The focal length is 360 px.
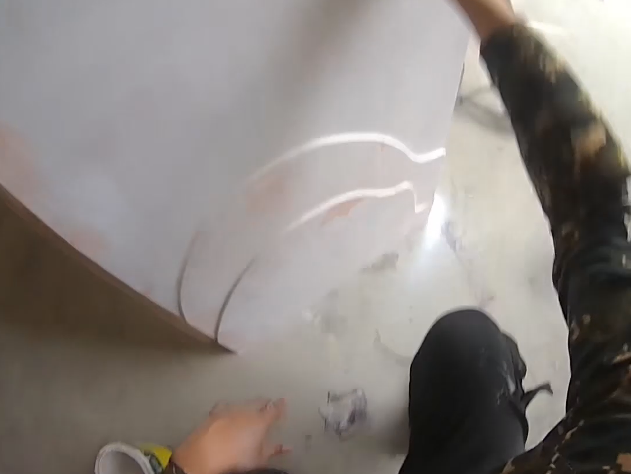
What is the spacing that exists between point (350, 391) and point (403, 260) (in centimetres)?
37.7

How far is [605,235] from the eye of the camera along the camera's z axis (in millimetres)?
206

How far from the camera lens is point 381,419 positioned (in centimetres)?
76.1

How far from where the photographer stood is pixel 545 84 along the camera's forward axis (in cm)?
24.1

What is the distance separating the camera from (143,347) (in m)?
0.930

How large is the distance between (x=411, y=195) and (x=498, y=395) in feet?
1.720

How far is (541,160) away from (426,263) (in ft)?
2.309

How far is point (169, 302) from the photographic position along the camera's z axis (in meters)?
0.557

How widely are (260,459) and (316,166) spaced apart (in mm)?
401

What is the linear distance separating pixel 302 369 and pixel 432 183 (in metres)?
0.564

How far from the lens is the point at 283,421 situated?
785 millimetres

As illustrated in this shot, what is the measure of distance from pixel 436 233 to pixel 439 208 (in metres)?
0.087

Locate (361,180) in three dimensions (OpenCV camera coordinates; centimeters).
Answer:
(8.0, -10.0, 62.1)

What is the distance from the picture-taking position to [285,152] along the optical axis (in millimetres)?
457

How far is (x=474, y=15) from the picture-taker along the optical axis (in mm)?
263

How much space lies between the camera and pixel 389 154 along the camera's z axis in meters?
0.609

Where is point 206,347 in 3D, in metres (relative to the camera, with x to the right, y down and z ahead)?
(-0.299, 0.301, 0.917)

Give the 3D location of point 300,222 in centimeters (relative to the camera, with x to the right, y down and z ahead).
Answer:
(-2.6, -2.4, 60.8)
